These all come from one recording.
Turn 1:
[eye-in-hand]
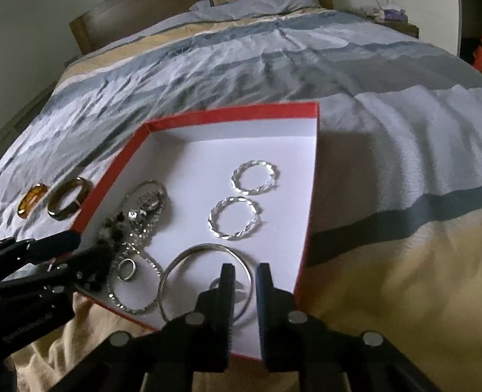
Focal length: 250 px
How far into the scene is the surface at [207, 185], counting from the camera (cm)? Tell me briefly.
Close to 22.8 cm.
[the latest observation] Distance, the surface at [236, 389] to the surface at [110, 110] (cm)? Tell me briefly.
My estimate is 56.9 cm.
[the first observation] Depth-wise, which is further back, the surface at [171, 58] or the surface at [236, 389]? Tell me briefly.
Probably the surface at [171, 58].
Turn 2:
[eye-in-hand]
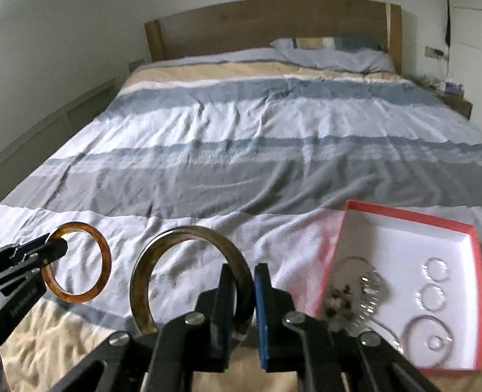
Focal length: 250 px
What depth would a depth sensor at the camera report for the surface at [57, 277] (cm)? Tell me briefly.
It's roughly 31.0 cm from the lens.
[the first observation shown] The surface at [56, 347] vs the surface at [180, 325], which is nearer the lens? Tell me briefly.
The surface at [180, 325] is closer to the camera.
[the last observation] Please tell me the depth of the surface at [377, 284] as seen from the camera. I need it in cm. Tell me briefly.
25.0 cm or so.
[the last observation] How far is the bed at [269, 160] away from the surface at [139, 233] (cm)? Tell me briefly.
Best guess: 28.2 cm.
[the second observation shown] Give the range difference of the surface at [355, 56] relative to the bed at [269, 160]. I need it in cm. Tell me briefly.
Roughly 68.0 cm.
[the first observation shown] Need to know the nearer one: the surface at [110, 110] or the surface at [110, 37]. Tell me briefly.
That's the surface at [110, 110].
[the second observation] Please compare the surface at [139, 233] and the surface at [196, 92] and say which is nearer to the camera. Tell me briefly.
Should be the surface at [139, 233].
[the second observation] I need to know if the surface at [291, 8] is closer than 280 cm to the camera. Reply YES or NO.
YES
